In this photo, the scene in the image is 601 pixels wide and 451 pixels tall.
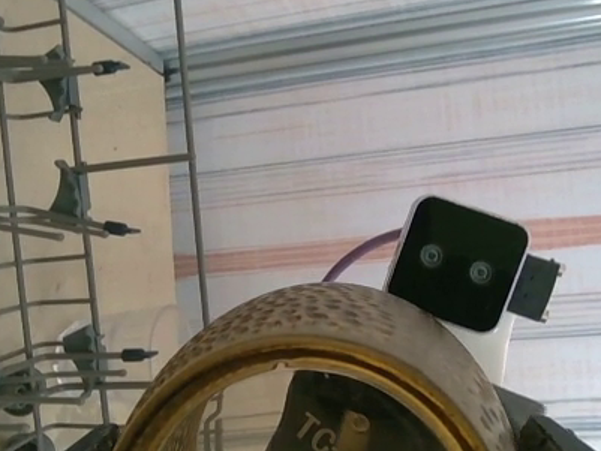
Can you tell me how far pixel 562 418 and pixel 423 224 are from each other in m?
0.566

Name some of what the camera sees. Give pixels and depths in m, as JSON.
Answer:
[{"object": "cup", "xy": [316, 327], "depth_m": 0.086}]

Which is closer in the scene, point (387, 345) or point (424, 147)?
point (387, 345)

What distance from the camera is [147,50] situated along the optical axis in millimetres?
717

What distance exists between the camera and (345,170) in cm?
73.4

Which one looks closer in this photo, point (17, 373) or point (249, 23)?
point (17, 373)

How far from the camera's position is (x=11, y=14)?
460 millimetres

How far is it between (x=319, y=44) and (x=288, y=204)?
0.201m

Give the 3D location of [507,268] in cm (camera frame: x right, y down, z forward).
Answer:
(7.3, 1.5, 20.3)

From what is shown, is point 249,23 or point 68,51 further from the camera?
point 249,23

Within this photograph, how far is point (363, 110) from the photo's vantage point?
2.406ft

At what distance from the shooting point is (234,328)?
9.1cm

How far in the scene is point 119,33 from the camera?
65.5 cm

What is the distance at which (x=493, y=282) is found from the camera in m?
0.204

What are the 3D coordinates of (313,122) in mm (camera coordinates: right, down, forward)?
(18, -130, 747)

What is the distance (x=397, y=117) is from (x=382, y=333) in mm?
662

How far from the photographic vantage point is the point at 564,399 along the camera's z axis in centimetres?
65.9
